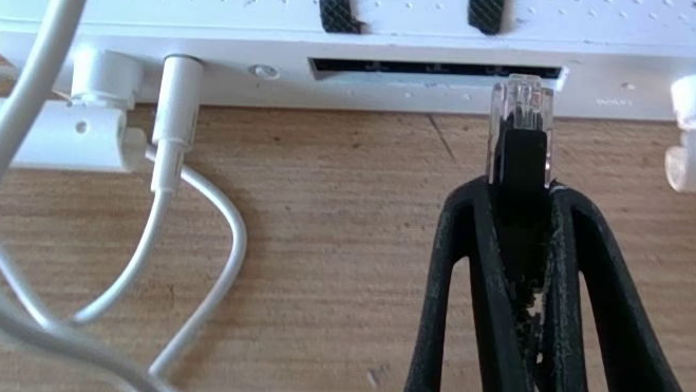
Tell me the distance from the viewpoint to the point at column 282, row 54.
The point at column 282, row 54 sits 6.0 in from the camera.
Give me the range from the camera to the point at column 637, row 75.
The point at column 637, row 75 sits 5.7 in from the camera.
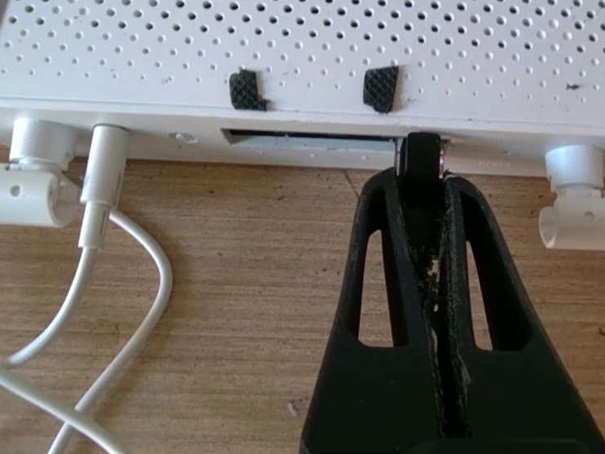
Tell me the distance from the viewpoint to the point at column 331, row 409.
The point at column 331, row 409 sits 2.9 in from the camera.
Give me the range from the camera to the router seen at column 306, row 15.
The router seen at column 306, row 15 sits 4.8 in from the camera.
